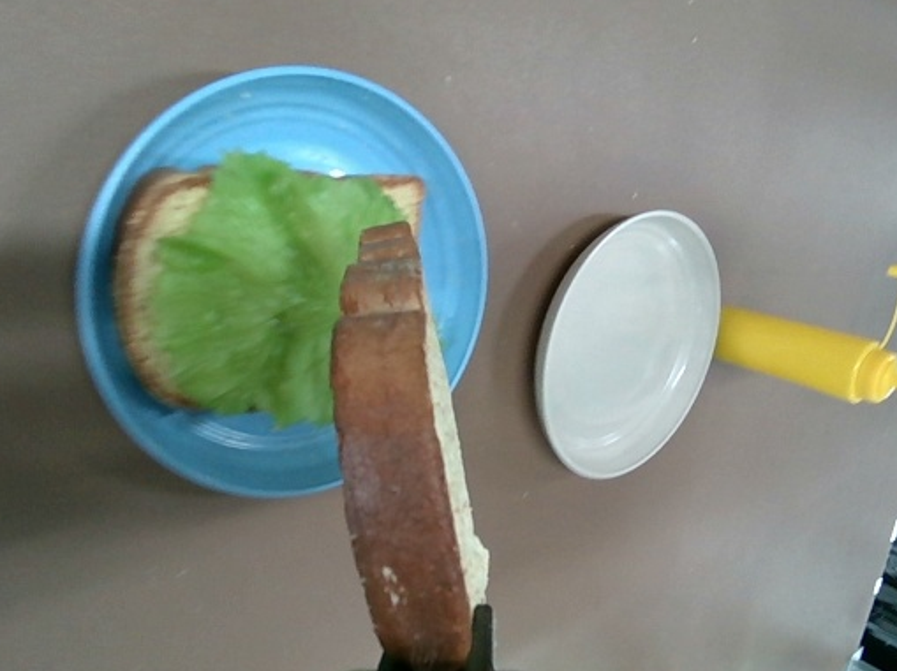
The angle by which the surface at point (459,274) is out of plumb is 66°.
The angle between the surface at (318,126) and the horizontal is 18°.
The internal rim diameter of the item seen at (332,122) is 19.1cm.
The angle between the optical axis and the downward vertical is 41°.
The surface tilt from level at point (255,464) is 36°.
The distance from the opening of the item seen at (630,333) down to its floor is 2.0cm.
